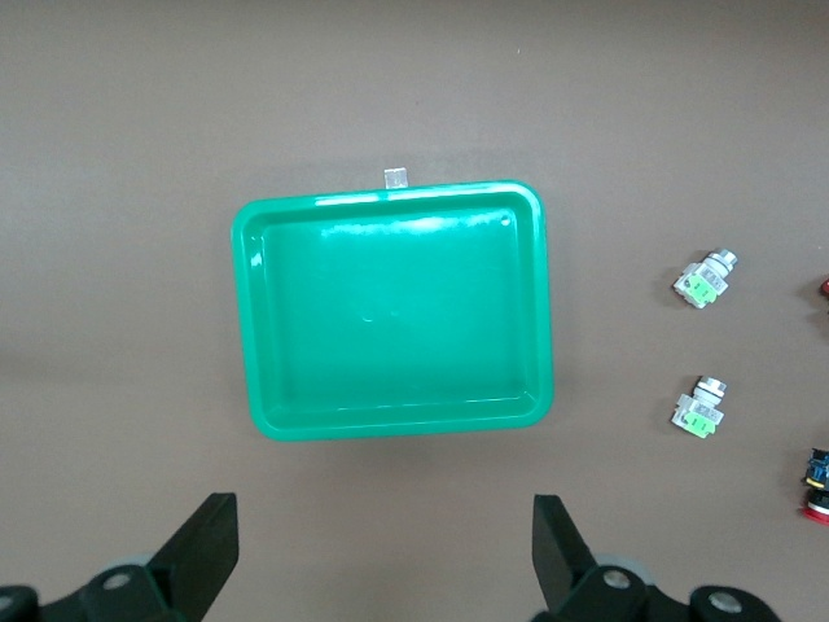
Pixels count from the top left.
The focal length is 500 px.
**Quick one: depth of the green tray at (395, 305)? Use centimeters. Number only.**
56.4

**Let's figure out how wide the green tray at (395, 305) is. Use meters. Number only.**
0.329

